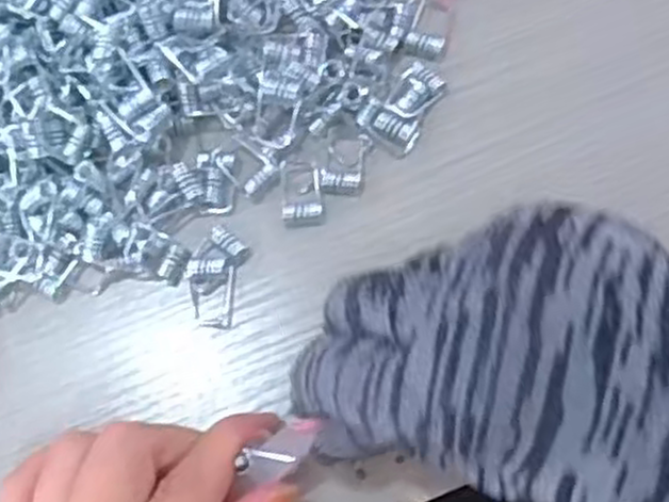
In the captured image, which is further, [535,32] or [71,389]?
[535,32]

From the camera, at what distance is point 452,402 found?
0.661 feet

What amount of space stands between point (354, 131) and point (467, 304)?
119mm

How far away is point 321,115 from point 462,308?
0.12 meters

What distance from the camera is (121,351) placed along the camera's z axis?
0.944 feet

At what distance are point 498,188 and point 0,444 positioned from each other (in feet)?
0.63

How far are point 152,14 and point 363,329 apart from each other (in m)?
0.15

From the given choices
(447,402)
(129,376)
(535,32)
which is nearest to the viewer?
(447,402)

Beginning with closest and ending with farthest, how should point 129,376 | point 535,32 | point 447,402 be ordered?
point 447,402
point 129,376
point 535,32

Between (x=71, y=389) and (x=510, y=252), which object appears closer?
(x=510, y=252)

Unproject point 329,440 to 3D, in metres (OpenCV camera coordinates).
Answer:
(-0.002, 0.054, 0.245)

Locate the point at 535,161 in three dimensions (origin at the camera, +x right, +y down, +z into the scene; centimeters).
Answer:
(7.2, -3.2, 30.9)

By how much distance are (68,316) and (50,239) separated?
0.03 m

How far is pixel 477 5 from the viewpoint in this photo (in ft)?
1.06

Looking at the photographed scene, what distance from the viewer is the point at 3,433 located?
286 mm

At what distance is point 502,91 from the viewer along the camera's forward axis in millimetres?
313

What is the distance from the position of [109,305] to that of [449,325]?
0.14 metres

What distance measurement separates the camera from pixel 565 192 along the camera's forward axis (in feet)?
1.01

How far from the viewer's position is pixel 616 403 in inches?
7.96

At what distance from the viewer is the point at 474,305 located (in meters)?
0.20

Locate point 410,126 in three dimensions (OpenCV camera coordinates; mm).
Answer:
(27, -44, 305)

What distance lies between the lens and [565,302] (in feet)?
0.67
